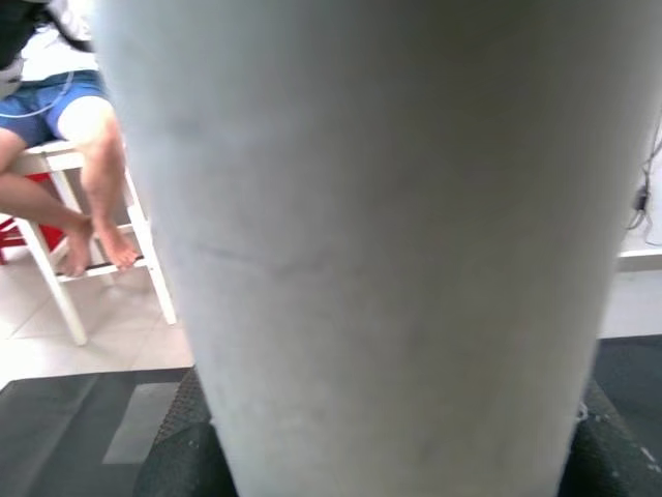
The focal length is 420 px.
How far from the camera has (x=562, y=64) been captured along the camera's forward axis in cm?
4.3

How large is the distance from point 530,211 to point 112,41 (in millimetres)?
54

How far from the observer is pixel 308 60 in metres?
0.04

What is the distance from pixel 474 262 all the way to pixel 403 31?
0.03 m

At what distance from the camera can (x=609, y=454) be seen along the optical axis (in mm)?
63

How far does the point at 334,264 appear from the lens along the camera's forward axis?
4.9 cm

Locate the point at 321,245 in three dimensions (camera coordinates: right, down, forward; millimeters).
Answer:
(-1, 0, 49)

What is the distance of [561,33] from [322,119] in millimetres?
25

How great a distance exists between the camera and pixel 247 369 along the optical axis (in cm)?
5.9

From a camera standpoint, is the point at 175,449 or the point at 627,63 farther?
the point at 175,449

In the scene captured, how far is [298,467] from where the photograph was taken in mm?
63

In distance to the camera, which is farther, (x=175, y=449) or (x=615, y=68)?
(x=175, y=449)

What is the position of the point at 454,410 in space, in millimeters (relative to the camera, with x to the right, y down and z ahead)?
(16, 22, 56)

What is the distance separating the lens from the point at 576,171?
4.7cm

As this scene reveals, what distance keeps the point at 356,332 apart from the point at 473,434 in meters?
0.02

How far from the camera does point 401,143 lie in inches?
1.74

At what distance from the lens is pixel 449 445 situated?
0.193 ft

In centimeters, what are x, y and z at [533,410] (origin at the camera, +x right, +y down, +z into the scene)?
(2.8, 2.3, 5.9)

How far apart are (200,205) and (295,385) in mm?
27
